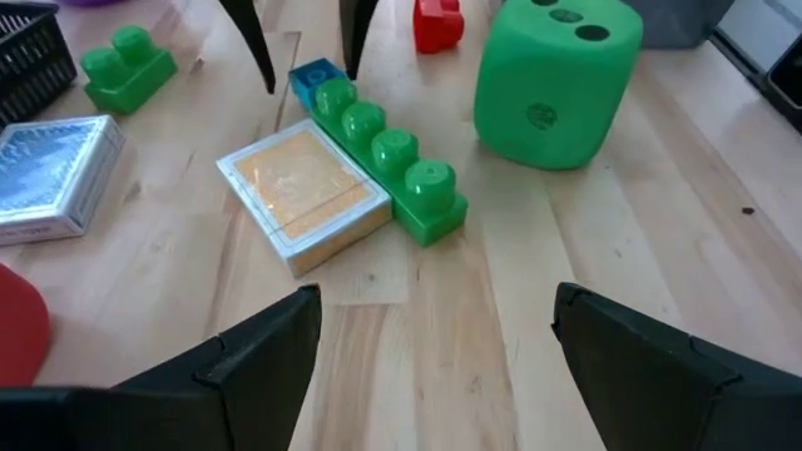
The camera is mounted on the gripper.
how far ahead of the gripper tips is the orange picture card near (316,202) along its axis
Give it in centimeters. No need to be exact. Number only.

12

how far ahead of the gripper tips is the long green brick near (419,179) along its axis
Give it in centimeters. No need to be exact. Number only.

10

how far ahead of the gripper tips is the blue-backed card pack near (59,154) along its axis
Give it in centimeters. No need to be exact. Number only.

15

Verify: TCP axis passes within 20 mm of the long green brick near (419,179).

Yep

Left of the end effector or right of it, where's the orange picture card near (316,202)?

left

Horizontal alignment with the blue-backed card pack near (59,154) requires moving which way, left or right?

left

